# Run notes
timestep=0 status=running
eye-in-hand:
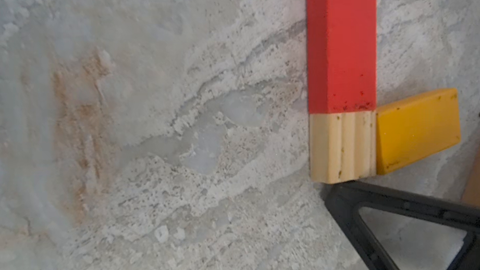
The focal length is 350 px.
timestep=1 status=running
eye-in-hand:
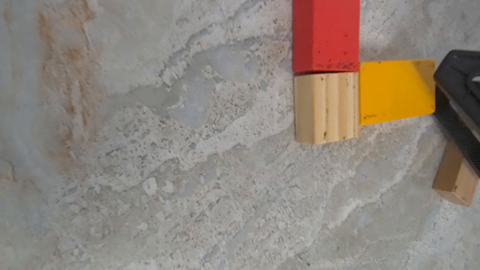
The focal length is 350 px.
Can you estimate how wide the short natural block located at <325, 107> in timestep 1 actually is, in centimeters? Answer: 3.2 centimeters
